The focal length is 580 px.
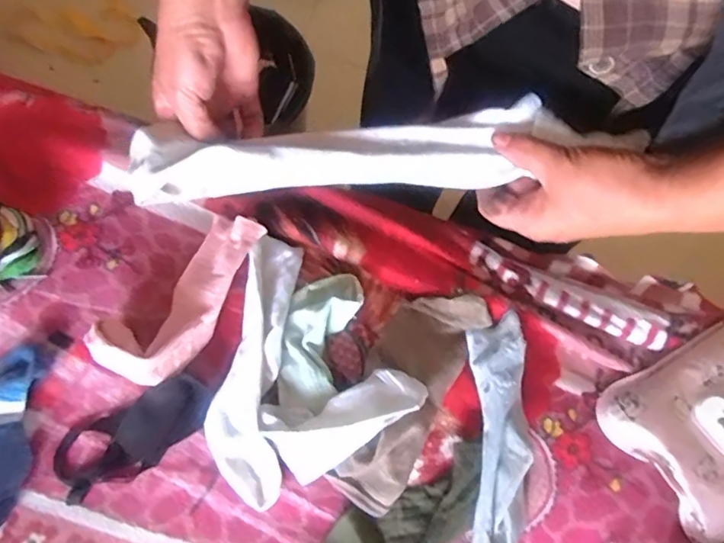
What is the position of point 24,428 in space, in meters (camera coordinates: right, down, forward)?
(-0.302, 0.141, 0.514)

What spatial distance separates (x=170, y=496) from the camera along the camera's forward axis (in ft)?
1.701

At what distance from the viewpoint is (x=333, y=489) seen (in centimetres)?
53.1

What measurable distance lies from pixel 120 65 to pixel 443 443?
1.056 m

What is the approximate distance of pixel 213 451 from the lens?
0.503 m

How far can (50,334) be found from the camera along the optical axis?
0.537 meters

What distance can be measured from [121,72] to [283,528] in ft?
3.384

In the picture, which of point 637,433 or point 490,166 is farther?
point 637,433

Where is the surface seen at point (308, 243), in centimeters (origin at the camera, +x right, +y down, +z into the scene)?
(-5.6, -2.9, 59.5)

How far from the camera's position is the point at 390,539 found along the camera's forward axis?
1.699 feet

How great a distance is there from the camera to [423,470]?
53.8 centimetres

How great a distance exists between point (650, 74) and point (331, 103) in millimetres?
1036

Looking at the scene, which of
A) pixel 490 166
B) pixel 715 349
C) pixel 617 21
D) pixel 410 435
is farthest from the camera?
pixel 715 349

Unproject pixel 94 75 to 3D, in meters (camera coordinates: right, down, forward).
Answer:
(-0.549, -0.403, 1.183)

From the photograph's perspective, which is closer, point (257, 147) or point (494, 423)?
point (257, 147)

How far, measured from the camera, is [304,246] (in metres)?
0.600

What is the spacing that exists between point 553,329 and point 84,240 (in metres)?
0.480

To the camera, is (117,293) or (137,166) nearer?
(137,166)

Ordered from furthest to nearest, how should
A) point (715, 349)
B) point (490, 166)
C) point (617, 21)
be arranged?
point (715, 349), point (490, 166), point (617, 21)

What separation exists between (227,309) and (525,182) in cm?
30.8

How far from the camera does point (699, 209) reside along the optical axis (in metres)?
0.302

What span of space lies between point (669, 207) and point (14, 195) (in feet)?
1.877

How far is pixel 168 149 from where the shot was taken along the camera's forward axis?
38.5 cm
